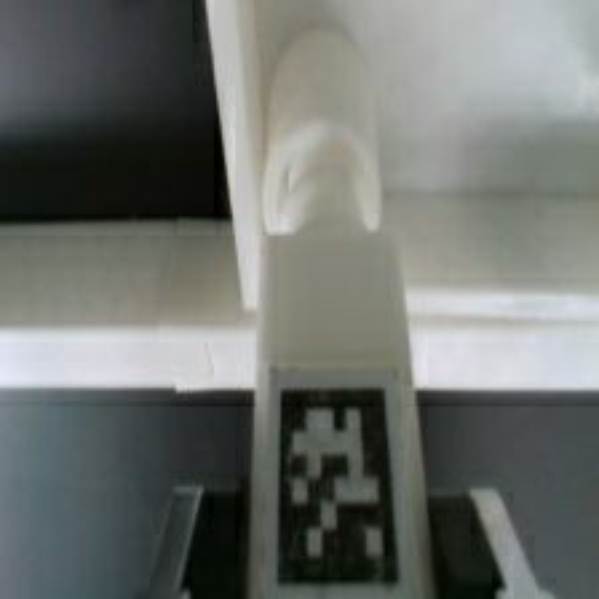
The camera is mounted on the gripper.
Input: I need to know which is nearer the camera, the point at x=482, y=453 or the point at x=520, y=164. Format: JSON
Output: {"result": "point at x=520, y=164"}
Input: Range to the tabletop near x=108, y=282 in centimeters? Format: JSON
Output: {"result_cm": 15.4}
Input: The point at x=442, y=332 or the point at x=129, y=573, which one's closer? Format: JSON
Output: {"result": "point at x=442, y=332"}
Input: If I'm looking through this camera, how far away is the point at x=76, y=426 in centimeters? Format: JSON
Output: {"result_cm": 23.6}
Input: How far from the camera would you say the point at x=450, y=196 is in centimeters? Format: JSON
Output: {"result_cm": 15.0}
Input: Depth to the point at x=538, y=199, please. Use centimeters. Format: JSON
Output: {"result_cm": 14.7}
